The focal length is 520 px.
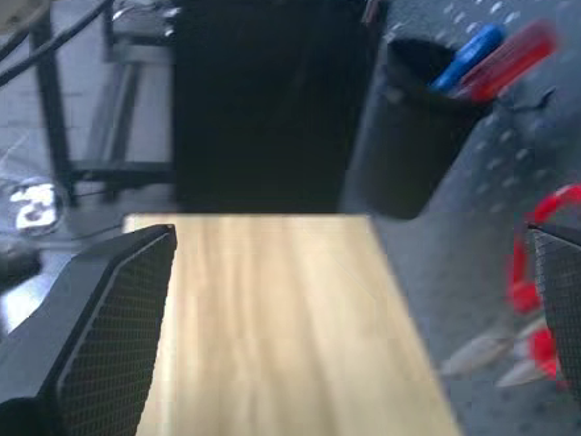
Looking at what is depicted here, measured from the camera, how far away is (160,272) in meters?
0.096

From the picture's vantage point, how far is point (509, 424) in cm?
37.0

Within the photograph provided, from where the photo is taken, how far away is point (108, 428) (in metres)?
0.073

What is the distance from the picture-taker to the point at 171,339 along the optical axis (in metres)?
0.465

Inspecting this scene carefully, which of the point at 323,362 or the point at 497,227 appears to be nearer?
the point at 497,227

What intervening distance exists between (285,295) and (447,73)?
0.283m

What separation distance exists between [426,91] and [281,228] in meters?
0.339

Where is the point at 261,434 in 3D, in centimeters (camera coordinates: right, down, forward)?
(-2.2, 16.8, 41.3)

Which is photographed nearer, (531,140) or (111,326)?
(111,326)

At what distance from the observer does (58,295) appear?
2.89 inches

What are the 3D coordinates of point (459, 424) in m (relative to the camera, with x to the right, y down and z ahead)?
(0.140, 0.172, 0.438)

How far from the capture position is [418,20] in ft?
1.646

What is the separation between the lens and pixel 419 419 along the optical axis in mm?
441

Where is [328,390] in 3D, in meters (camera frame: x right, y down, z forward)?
(0.033, 0.147, 0.452)

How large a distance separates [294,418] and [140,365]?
368mm

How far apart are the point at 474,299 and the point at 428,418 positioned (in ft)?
0.372

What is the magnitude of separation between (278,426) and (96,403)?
1.241 feet

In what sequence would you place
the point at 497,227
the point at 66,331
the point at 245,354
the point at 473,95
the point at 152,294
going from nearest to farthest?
the point at 66,331, the point at 152,294, the point at 473,95, the point at 497,227, the point at 245,354

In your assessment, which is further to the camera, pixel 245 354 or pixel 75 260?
pixel 245 354

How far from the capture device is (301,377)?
457 millimetres

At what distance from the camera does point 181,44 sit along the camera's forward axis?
838mm

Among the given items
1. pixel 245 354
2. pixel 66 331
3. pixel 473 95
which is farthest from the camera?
pixel 245 354

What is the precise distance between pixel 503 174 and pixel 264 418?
0.263 meters
